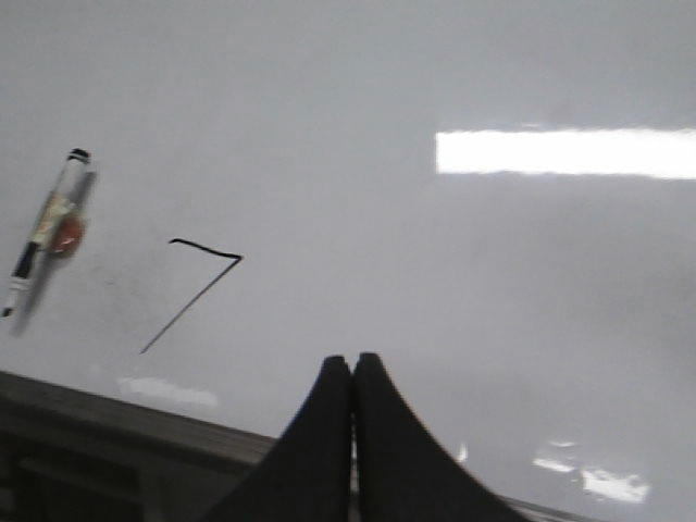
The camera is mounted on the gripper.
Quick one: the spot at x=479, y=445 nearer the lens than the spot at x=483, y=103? Yes
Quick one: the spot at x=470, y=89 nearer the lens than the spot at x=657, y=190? No
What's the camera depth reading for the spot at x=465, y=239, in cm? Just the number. 34.1
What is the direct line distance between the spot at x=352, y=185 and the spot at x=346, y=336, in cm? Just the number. 10.7
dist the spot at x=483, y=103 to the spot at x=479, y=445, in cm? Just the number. 22.1
